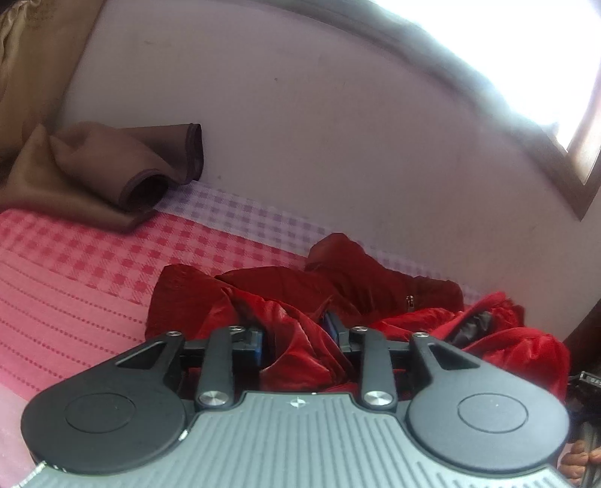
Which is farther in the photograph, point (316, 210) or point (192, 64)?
point (316, 210)

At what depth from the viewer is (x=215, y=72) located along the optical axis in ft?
1.190

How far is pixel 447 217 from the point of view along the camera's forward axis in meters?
0.488

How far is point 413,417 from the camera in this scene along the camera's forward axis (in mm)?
51

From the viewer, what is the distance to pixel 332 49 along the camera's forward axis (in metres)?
0.357

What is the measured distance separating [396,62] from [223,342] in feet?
1.556

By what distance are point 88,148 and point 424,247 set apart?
23.95 inches

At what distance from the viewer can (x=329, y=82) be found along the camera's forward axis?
391 mm

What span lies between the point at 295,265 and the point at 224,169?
8.23 inches

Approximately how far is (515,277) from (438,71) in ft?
1.649

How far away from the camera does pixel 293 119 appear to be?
16.59 inches

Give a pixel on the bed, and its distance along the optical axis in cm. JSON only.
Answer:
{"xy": [85, 269], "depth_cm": 23.4}

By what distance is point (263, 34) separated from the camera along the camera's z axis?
1.102ft

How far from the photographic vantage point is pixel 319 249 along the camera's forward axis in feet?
1.156

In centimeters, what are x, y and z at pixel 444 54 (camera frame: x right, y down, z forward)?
(25.3, -33.6, 34.5)

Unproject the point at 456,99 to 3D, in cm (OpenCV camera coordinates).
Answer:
(27.8, -26.5, 38.2)

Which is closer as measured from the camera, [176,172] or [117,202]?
[117,202]

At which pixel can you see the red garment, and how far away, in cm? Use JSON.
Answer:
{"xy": [301, 297], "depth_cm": 27.0}

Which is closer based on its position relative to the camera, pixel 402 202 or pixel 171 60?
pixel 171 60
